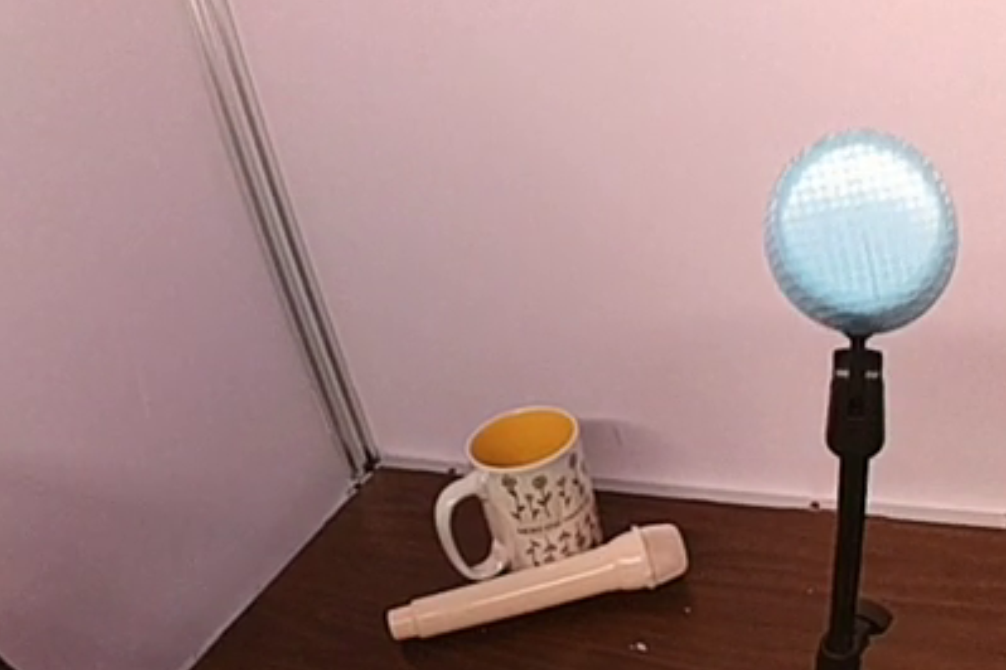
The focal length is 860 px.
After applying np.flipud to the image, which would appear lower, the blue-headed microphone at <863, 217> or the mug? The blue-headed microphone
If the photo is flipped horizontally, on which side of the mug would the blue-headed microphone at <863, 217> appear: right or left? Left
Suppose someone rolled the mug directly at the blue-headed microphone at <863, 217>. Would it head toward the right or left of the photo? Right
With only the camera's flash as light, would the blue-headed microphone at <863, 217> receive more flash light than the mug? Yes
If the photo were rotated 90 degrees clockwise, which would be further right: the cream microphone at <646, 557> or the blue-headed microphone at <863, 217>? The blue-headed microphone
